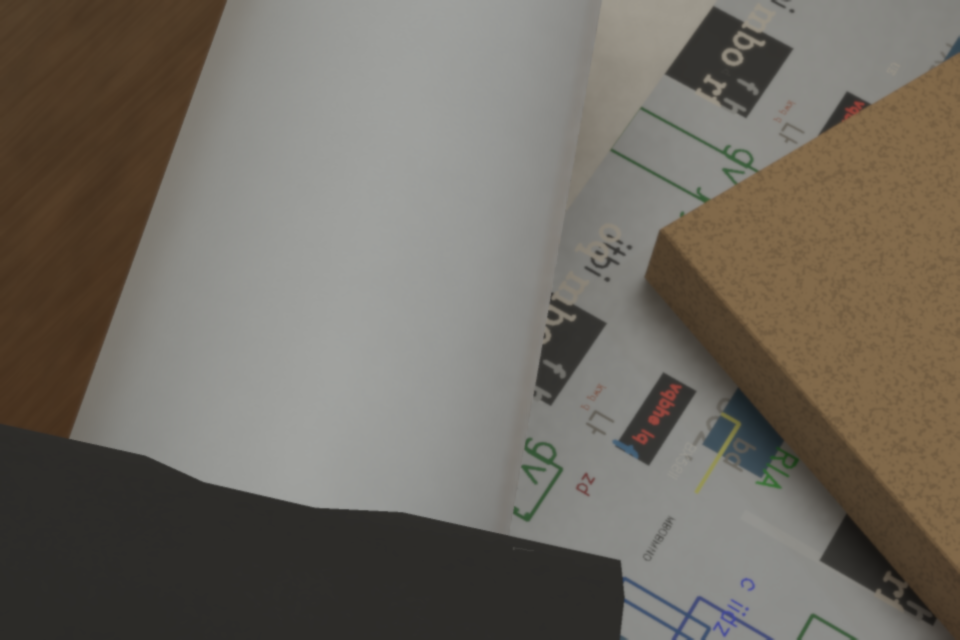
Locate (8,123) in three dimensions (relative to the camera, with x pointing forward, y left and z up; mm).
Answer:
(1077, 218, 91)

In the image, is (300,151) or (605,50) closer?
(300,151)

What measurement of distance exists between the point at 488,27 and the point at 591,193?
53.2 centimetres

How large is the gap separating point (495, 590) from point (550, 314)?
1.945ft

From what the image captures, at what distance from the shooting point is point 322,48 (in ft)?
1.162

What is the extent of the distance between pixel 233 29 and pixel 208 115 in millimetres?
23

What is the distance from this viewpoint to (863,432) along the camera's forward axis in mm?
816

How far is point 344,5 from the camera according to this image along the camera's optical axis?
361 mm

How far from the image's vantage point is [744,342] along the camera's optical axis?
839 mm

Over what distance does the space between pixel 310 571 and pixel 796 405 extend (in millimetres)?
572

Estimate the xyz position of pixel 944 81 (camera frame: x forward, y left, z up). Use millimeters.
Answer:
(899, -179, 92)

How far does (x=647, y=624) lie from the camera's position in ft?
2.652

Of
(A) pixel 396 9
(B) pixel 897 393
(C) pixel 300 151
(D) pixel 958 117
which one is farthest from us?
(D) pixel 958 117

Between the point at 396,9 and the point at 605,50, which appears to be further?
the point at 605,50

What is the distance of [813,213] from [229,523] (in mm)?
606

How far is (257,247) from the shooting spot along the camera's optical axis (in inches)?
12.72

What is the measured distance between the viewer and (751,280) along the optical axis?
84.3 cm

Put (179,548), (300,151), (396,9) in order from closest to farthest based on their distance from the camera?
(179,548)
(300,151)
(396,9)

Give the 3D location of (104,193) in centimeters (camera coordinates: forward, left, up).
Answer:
(121.5, 19.6, 6.6)

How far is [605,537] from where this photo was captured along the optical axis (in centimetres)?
82.4

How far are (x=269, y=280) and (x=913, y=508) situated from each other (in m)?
0.522

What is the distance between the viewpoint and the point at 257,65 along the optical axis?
0.356 m
